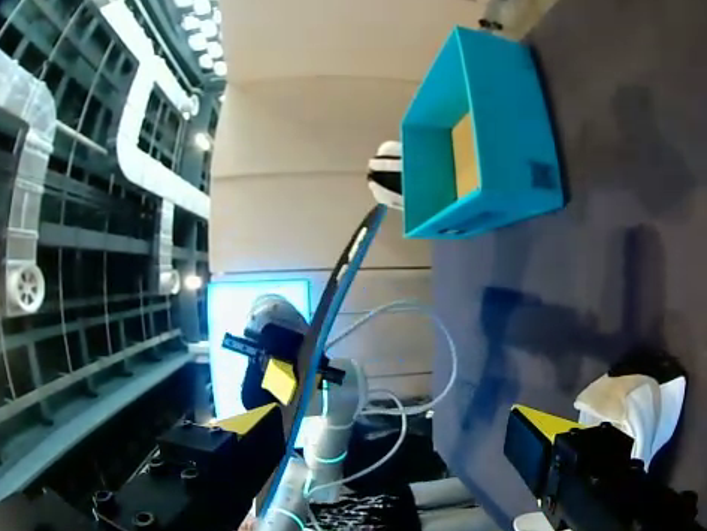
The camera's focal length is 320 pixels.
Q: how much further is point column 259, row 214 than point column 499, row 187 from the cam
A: Approximately 1.66 meters
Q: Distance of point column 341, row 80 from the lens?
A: Approximately 2.04 meters
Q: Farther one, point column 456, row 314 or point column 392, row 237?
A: Point column 392, row 237
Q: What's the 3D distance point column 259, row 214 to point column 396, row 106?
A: Approximately 1.23 meters
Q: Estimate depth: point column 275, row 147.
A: Approximately 2.00 meters
